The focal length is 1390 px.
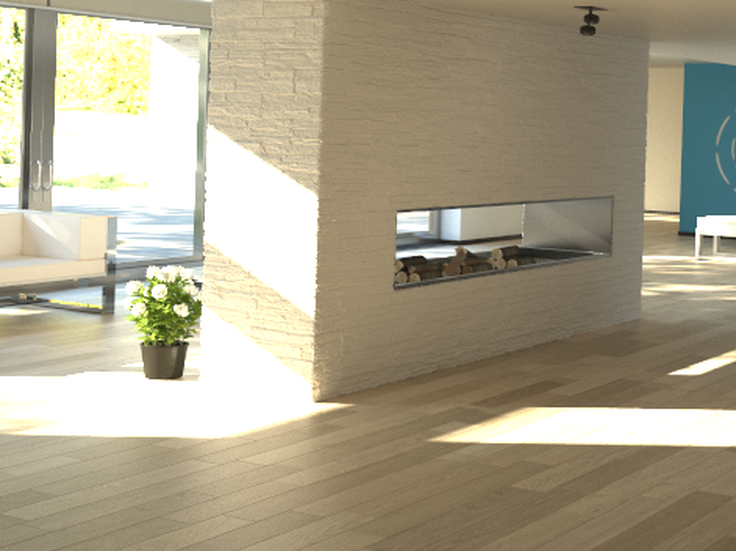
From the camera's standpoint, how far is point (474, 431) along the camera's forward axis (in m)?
6.09

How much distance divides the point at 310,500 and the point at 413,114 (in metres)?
2.70

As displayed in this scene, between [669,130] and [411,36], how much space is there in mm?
14994

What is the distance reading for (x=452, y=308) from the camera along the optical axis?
760 cm

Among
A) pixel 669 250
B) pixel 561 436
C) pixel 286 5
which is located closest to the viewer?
pixel 561 436

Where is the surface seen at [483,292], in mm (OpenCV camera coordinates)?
(654, 98, 7870)

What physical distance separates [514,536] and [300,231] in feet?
7.99

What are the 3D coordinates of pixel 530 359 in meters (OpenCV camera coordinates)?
(0.93, 0.48, 7.93)

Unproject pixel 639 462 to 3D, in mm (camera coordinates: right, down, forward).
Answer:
(1086, 749, 5552)

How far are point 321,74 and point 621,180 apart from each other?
11.1ft

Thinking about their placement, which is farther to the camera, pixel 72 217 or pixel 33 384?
pixel 72 217

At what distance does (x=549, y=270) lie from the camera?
8498 millimetres

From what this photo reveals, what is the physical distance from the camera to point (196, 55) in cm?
1174

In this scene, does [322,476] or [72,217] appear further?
[72,217]

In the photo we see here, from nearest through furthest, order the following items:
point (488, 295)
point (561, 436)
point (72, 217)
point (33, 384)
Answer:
1. point (561, 436)
2. point (33, 384)
3. point (488, 295)
4. point (72, 217)

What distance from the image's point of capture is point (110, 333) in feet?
28.5

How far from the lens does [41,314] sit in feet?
31.0

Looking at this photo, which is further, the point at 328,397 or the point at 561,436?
the point at 328,397

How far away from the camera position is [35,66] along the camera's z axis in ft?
33.9

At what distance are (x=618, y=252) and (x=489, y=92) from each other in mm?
2053

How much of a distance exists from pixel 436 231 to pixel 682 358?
738 cm

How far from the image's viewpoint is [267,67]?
6679 millimetres

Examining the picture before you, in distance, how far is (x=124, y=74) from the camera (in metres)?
11.1
